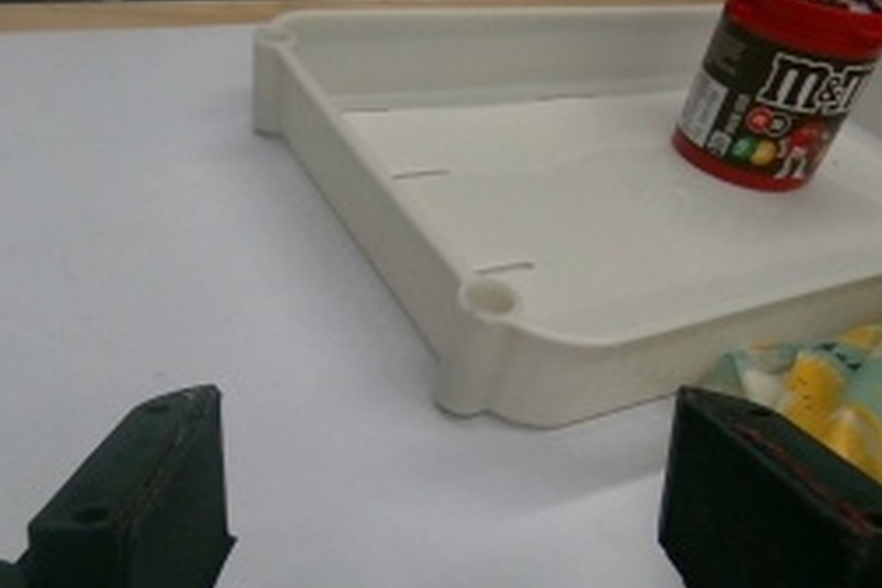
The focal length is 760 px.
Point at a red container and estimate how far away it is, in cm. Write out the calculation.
Location: (803, 29)
Edges: (715, 39), (849, 106)
Size in the image = √((849 - 715)² + (106 - 39)²) = 150 px
Real size ≈ 6.0 cm
Depth = focal length × real size / size in the image = 760 × 6.0 / 150 = 30.4 cm
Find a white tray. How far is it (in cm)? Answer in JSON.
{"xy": [582, 267], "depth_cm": 26.9}
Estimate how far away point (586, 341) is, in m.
0.185
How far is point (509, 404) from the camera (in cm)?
20.6
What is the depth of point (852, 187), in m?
0.348
